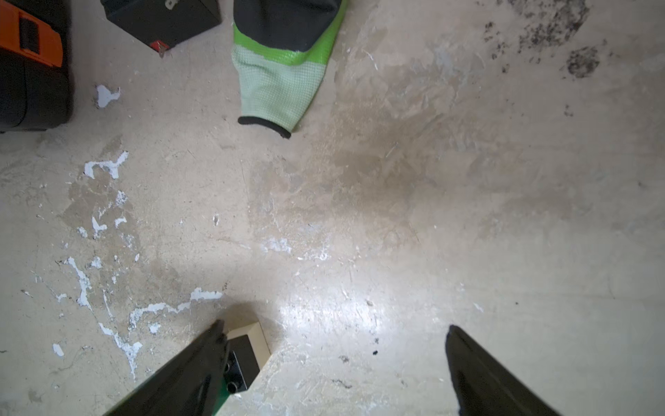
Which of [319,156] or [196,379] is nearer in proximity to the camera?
[196,379]

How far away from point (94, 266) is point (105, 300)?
37 mm

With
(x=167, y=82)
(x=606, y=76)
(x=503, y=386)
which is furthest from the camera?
(x=167, y=82)

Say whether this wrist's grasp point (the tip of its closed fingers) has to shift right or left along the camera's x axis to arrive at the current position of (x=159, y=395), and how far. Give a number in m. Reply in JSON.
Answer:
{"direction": "left", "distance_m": 0.047}

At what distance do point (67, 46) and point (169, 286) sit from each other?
25.6cm

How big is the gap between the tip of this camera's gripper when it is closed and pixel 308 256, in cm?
10.9

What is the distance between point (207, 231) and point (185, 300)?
7.0 cm

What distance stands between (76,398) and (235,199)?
298mm

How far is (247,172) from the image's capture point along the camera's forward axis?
0.688ft

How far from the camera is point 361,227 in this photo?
192mm

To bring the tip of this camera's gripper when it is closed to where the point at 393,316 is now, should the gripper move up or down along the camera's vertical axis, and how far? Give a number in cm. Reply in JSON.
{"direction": "down", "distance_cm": 3.2}

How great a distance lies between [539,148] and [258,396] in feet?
0.990

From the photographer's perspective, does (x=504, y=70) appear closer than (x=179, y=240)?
Yes

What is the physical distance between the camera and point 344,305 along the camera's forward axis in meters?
0.198

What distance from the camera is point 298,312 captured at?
20.7 cm

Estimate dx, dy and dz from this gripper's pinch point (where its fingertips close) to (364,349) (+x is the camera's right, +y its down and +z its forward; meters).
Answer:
(0.028, 0.061, 0.101)

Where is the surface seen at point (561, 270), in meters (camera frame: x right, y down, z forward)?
(0.164, 0.042, 0.165)

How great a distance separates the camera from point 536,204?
6.55 inches

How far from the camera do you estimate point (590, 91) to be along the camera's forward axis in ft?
0.514

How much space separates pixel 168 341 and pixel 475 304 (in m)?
0.287

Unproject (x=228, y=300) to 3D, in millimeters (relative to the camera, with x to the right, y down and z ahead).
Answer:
(-97, 82, 220)

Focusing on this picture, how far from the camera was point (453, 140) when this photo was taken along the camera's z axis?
17.5cm

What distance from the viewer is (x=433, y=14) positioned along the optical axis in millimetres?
174

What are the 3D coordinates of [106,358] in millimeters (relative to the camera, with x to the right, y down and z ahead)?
(-245, 154, 255)

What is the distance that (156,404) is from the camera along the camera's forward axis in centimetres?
6.2

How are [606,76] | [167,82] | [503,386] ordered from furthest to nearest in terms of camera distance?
[167,82], [606,76], [503,386]

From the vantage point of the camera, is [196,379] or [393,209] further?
[393,209]
